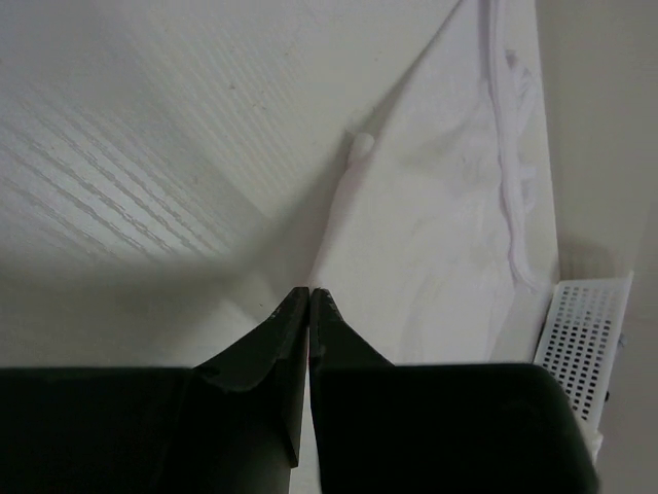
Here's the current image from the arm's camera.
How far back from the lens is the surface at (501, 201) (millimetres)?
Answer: Roughly 384 mm.
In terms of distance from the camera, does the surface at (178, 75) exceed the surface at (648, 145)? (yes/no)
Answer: No.
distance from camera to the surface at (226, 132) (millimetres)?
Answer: Roughly 139 mm.
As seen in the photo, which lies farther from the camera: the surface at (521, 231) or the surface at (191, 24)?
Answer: The surface at (521, 231).
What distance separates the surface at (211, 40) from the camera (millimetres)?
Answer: Roughly 128 mm.
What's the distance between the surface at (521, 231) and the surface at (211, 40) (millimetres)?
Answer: Roughly 417 mm.
